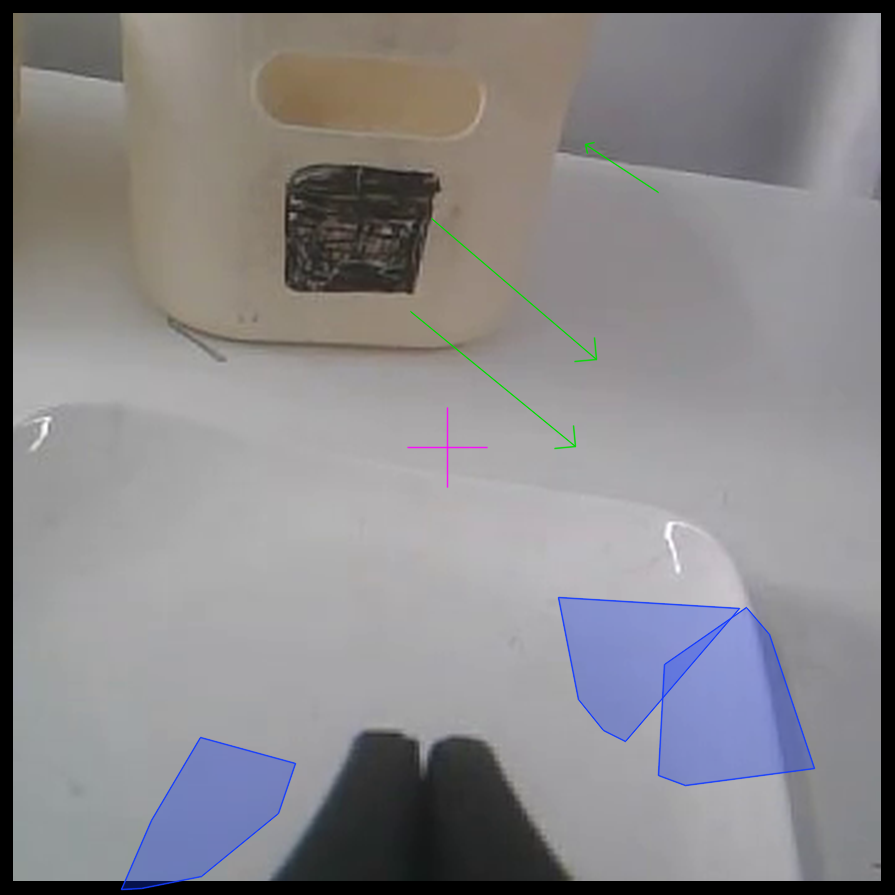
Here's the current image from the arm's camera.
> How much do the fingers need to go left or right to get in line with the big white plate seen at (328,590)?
Left 26 millimeters.
